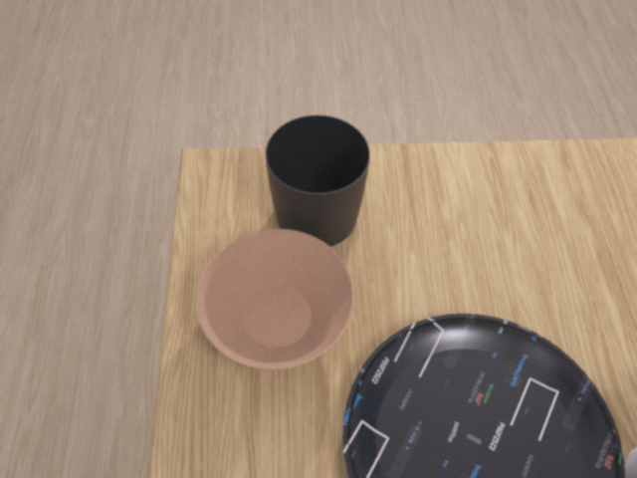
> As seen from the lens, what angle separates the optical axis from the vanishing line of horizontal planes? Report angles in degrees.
56°
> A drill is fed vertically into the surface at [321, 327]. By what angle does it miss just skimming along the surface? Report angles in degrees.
42°
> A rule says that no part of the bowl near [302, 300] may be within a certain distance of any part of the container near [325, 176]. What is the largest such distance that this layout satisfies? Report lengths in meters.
0.009 m
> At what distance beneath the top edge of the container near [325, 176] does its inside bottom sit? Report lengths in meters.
0.104 m
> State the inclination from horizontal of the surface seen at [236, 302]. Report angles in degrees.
47°
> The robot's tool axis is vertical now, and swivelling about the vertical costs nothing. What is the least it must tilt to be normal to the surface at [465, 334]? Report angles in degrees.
27°
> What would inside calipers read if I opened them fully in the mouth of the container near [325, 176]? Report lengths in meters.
0.104 m
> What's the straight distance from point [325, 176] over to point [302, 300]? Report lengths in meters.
0.161 m
